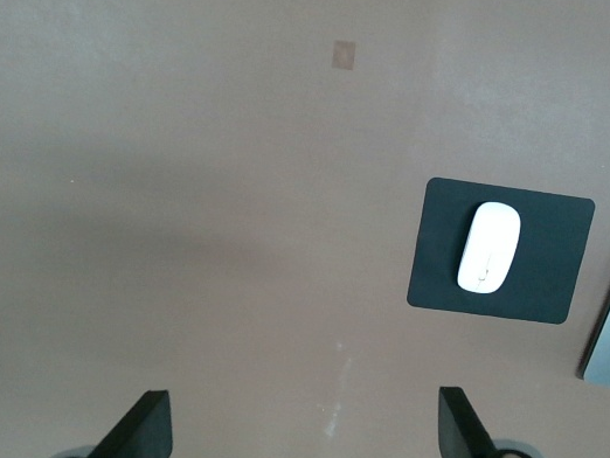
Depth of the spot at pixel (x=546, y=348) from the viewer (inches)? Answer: 22.2 in
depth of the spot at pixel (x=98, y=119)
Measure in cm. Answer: 53.0 cm
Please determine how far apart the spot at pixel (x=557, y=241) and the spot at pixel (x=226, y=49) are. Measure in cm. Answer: 45.1 cm
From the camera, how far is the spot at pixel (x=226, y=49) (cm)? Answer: 50.5 cm
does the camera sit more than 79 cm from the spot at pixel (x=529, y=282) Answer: Nope
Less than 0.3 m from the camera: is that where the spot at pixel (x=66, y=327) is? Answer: Nope
